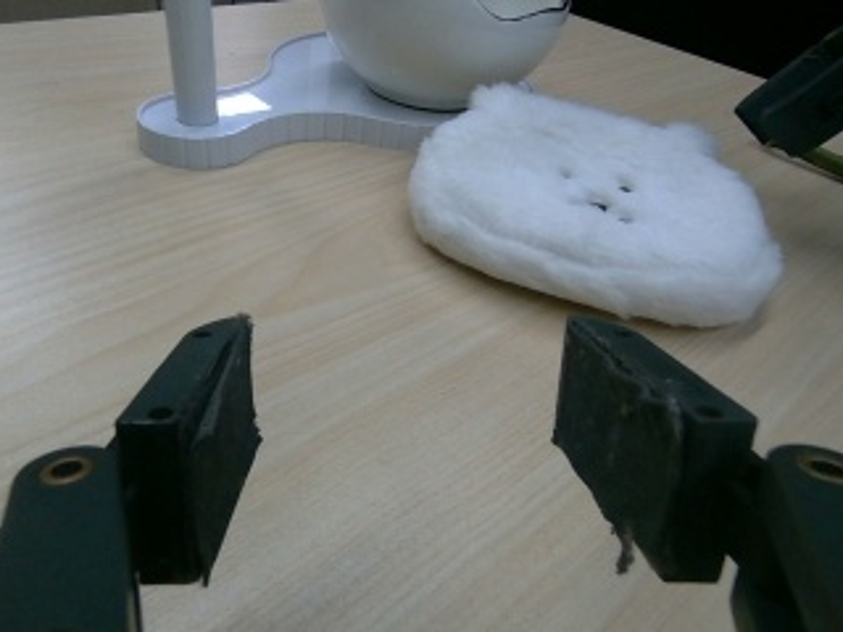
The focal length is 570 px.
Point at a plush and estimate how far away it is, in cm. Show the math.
Pixel: (575, 198)
Edge pixels: (415, 168), (778, 247)
Span in pixels = √((778 − 415)² + (247 − 168)²) = 371 px
Physical span ≈ 14.6 cm
Distance = focal length × physical span ÷ span in pixels = 570 × 14.6 ÷ 371 = 22.4 cm
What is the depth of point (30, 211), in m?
0.225
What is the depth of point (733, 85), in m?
0.455
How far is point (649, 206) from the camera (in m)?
0.228
